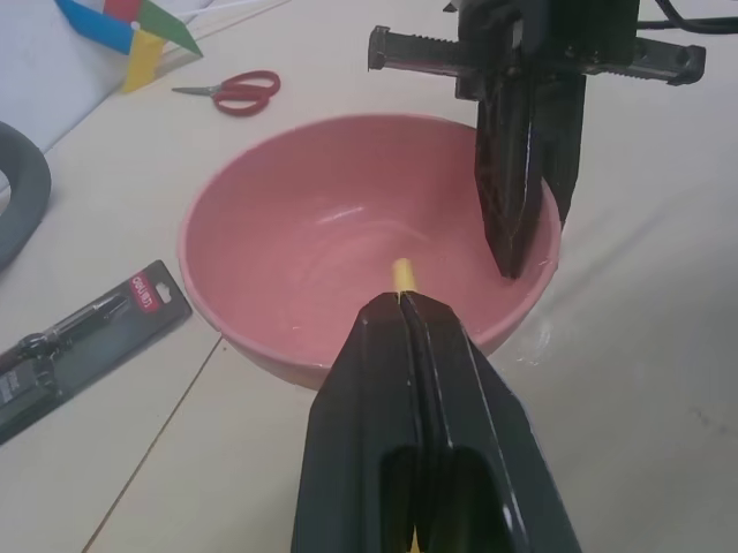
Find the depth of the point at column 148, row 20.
The point at column 148, row 20 sits about 0.543 m away.
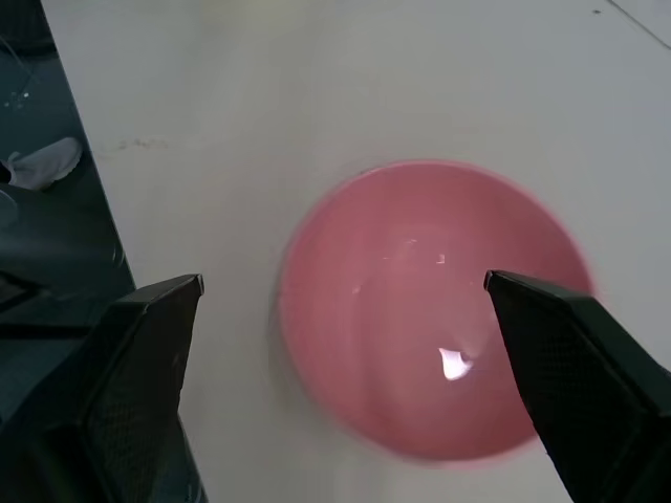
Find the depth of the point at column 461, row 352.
The point at column 461, row 352 sits about 0.194 m away.
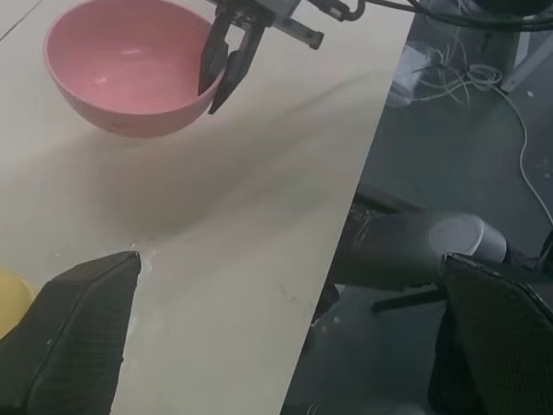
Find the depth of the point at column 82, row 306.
The point at column 82, row 306 sits about 0.069 m away.
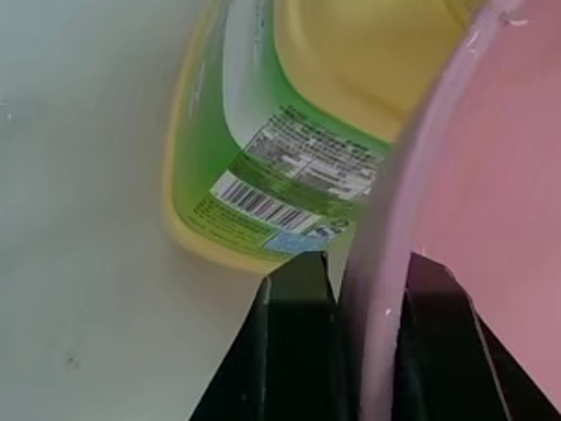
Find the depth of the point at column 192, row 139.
The point at column 192, row 139 sits about 0.229 m away.
